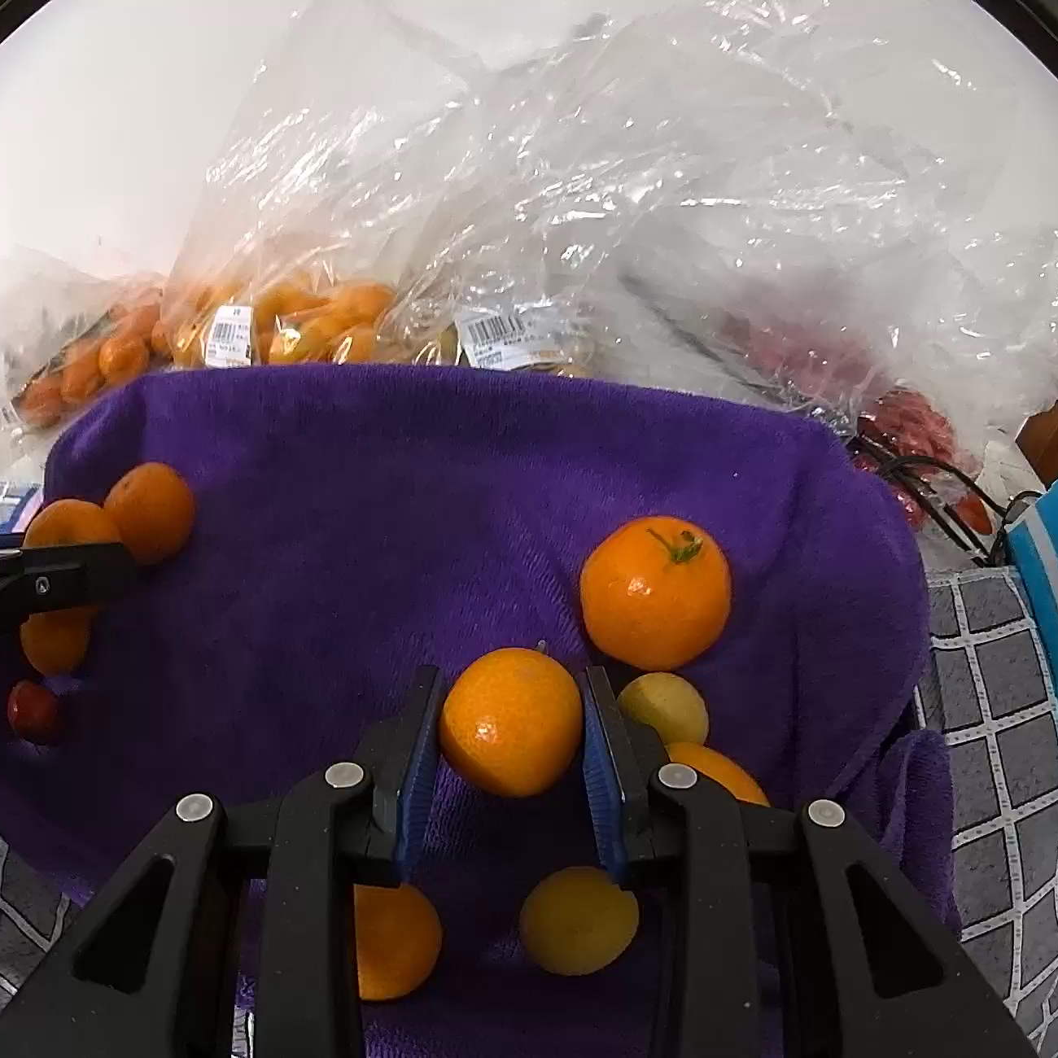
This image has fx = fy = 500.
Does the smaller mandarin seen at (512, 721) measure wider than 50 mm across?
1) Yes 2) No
2) No
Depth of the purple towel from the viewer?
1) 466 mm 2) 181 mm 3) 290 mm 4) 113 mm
2) 181 mm
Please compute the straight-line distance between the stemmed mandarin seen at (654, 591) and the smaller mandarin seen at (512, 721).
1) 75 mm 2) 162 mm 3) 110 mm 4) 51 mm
4) 51 mm
